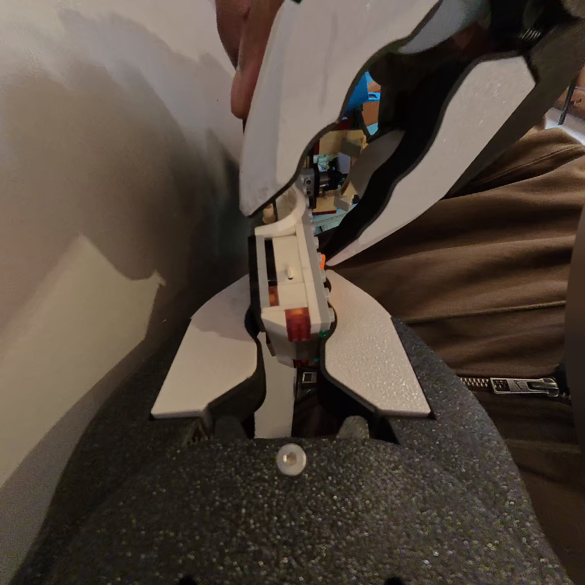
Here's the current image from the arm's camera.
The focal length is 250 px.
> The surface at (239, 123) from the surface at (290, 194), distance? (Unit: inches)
Approx. 6.6 inches.
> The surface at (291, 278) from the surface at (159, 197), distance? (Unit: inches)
Approx. 3.3 inches.
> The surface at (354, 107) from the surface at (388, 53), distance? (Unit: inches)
Approx. 1.3 inches.
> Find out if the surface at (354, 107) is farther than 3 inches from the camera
Yes.
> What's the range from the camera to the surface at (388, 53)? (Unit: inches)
Approx. 4.1 inches.
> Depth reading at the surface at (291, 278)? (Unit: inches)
Approx. 3.4 inches.
